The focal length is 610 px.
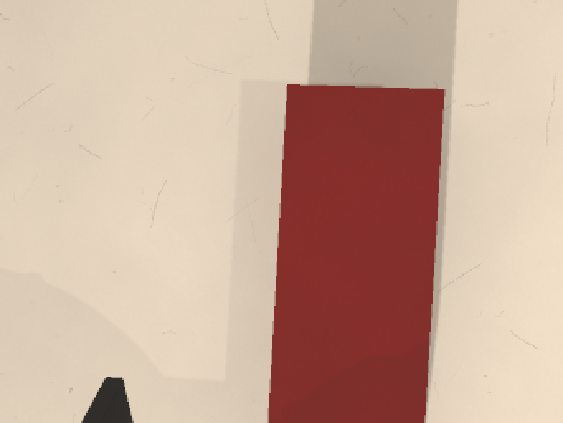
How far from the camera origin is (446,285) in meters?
0.186

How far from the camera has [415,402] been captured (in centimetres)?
15.9

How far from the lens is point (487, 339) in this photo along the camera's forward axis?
0.597 feet

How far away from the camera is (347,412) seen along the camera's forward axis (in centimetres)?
16.3

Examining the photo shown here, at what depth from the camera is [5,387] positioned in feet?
0.716

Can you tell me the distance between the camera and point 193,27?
207 millimetres

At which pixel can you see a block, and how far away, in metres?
(354, 296), 0.164 metres

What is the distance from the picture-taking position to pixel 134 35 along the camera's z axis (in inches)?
8.35

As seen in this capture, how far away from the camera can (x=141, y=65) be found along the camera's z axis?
8.31 inches
